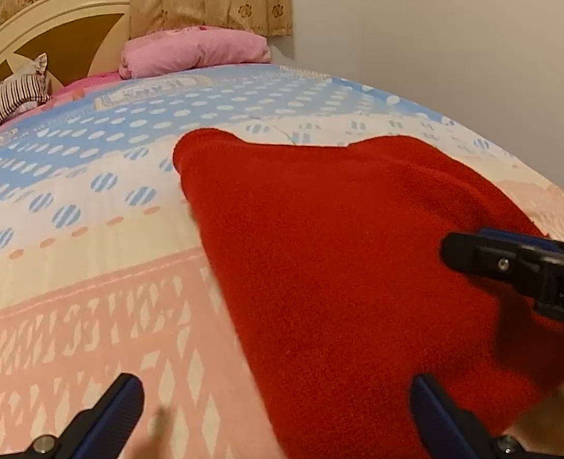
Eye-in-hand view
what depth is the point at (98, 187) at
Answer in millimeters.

272

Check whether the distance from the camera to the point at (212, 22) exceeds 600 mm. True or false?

True.

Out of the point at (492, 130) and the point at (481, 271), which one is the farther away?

point at (492, 130)

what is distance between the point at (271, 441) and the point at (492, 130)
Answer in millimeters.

1519

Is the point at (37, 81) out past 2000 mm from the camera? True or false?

False.

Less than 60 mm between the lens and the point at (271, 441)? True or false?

False.

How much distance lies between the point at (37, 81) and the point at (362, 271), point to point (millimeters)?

1544

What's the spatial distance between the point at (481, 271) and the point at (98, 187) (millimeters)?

311

